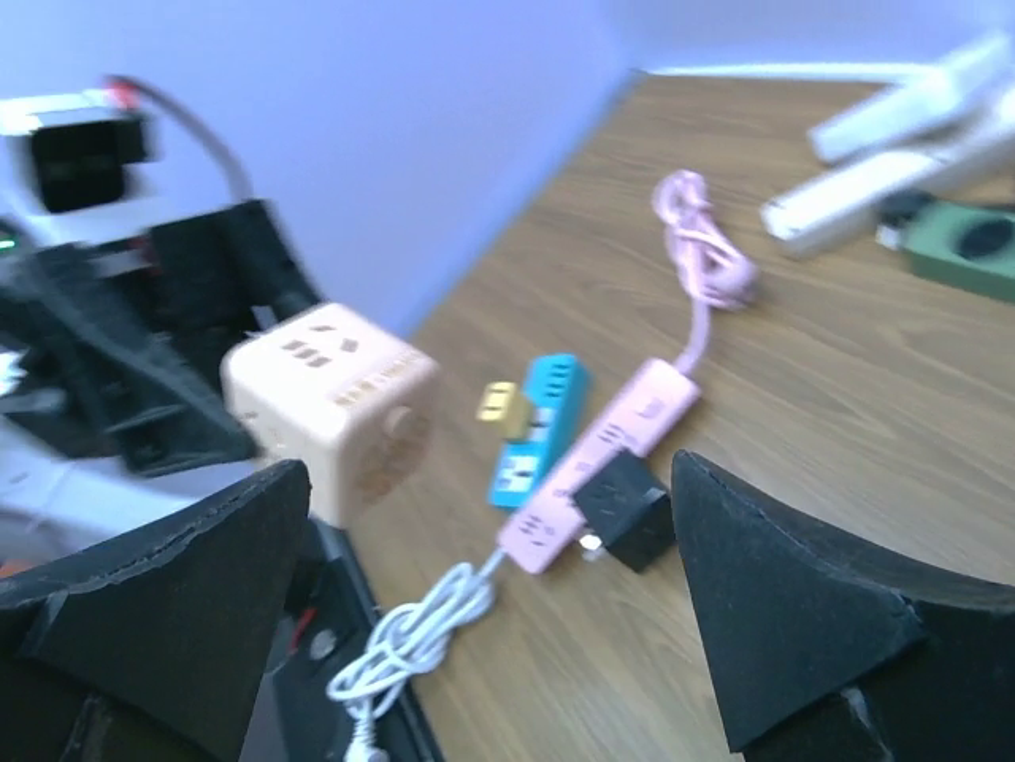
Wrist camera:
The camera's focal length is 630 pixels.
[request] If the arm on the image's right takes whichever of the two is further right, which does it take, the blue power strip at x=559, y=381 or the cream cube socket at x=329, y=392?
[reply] the blue power strip
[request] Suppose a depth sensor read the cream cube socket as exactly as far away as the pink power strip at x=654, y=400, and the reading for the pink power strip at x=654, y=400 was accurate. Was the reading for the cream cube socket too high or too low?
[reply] too high
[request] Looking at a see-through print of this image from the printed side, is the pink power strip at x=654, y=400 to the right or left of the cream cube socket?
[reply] right
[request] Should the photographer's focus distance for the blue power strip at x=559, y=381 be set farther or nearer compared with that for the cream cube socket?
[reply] farther
